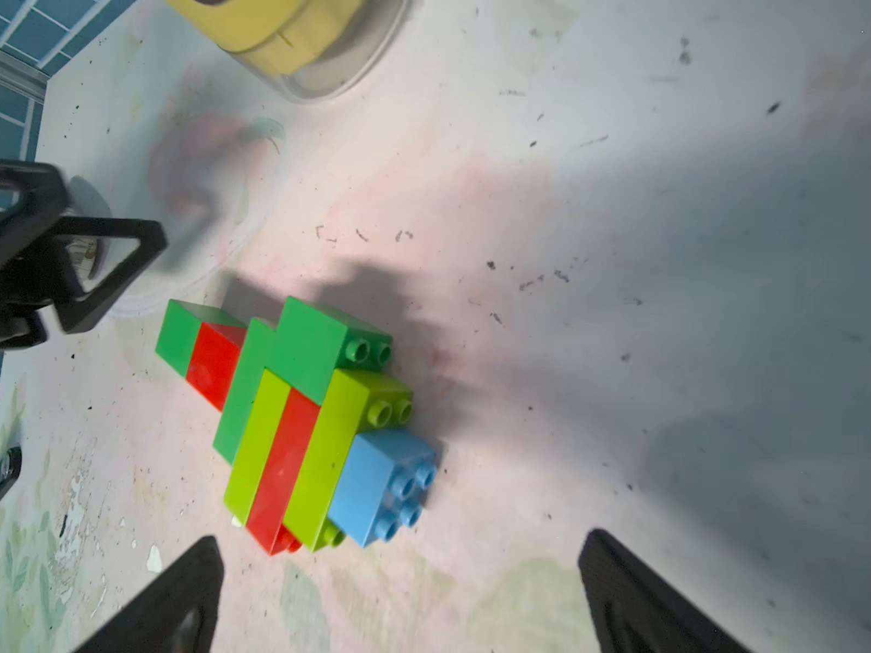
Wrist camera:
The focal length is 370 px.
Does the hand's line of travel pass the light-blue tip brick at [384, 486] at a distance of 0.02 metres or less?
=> Yep.
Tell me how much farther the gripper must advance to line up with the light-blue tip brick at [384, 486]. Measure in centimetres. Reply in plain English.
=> In the pointing direction, the distance still to close between the jaws and the light-blue tip brick at [384, 486] is 3 centimetres.
